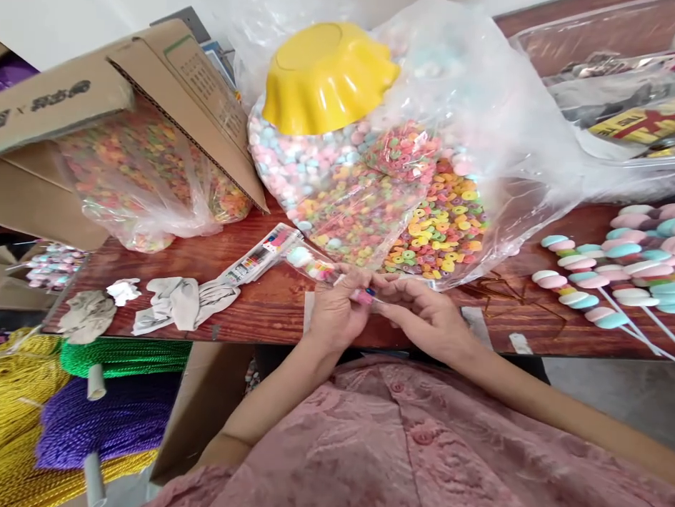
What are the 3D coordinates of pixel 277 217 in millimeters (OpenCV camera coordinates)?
(-130, -103, 476)

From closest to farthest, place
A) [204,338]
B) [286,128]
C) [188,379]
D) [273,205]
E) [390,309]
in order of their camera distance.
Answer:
[390,309] < [204,338] < [286,128] < [273,205] < [188,379]

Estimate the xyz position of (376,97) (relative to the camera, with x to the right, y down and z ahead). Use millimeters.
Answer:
(61, -331, 372)

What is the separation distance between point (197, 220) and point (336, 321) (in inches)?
14.62

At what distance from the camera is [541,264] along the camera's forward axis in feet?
1.130

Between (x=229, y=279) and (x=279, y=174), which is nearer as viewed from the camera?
(x=229, y=279)

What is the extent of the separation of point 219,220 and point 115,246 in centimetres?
37.4

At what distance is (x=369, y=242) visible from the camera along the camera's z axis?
0.374 meters

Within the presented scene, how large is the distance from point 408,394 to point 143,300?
53.2cm

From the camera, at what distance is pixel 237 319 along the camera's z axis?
37.5 centimetres

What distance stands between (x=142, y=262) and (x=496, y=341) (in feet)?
2.324

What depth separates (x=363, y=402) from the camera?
0.697 ft

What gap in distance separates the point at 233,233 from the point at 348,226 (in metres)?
0.265

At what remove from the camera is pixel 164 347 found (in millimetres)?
782

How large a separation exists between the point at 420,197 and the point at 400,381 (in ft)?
1.039

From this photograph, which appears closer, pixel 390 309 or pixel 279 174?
pixel 390 309

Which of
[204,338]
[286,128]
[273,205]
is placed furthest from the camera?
[273,205]

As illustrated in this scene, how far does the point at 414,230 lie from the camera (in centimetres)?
35.8

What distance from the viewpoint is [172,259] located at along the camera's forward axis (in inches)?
18.92

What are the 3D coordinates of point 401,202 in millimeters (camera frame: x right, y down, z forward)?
(98, -104, 361)

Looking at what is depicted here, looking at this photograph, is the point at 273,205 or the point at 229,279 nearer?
the point at 229,279

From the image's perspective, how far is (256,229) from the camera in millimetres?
473

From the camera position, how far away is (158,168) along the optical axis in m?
0.479
